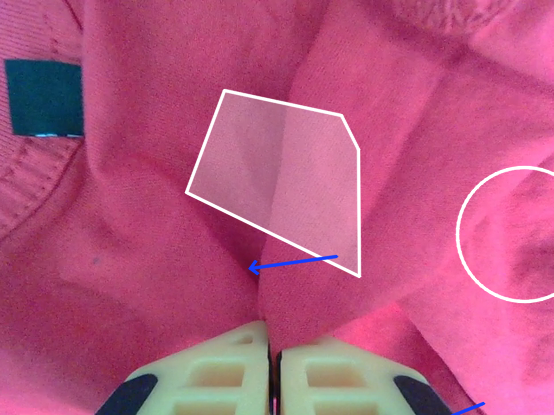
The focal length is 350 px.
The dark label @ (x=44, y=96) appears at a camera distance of 7.7 cm.
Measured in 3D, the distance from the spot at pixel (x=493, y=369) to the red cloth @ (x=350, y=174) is 7.5 cm.
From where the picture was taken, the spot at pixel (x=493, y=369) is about 10.0 cm away.
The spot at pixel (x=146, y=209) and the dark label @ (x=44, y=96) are 3.4 cm apart.
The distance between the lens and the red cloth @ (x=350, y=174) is 7.5 cm.
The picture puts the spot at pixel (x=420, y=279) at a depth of 7.7 cm.
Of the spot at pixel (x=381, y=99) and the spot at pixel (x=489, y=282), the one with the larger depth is the spot at pixel (x=489, y=282).
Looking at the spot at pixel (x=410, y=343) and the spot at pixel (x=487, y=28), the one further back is the spot at pixel (x=410, y=343).
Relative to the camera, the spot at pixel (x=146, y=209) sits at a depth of 8.3 cm.
